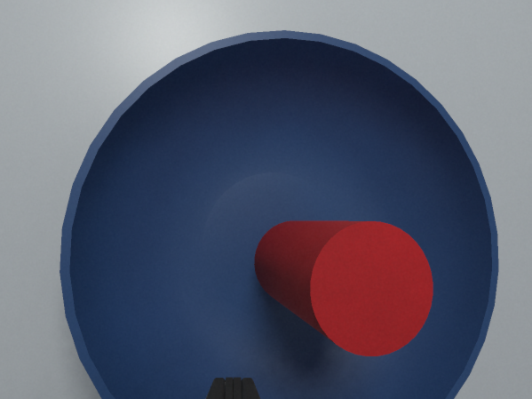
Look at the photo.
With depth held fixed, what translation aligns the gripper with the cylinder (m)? 0.032 m to the right, then 0.034 m up
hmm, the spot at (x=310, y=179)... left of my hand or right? Right
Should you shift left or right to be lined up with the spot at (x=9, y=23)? Left
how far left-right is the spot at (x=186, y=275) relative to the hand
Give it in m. 0.020 m to the left
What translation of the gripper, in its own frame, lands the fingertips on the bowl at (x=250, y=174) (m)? 0.007 m to the right, then 0.060 m up, then 0.068 m forward
